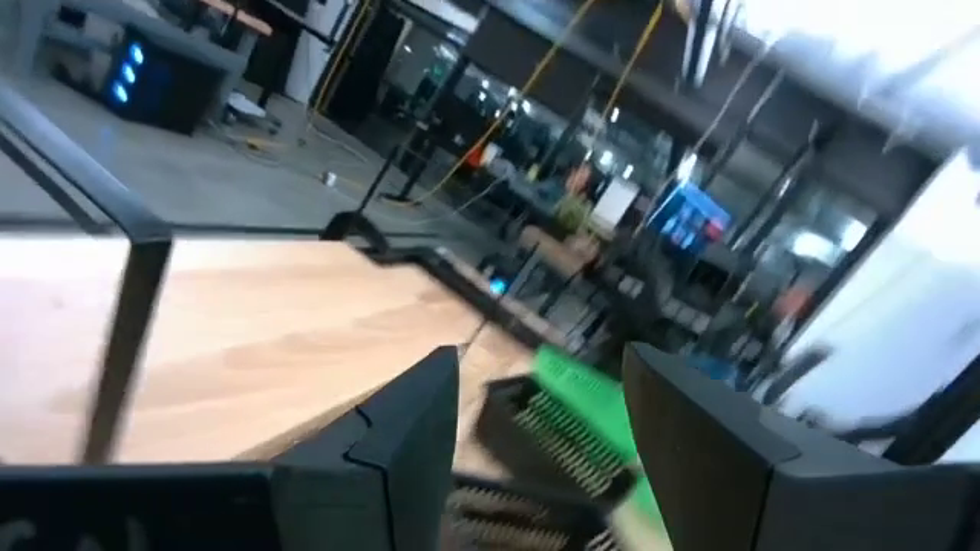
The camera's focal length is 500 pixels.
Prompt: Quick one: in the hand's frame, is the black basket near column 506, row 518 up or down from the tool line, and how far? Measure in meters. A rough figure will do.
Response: Shift 0.22 meters down.

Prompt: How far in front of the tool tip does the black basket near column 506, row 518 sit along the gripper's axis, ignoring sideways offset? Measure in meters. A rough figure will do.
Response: I'd say 0.18 meters.

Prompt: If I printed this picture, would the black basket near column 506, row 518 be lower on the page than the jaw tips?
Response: Yes.

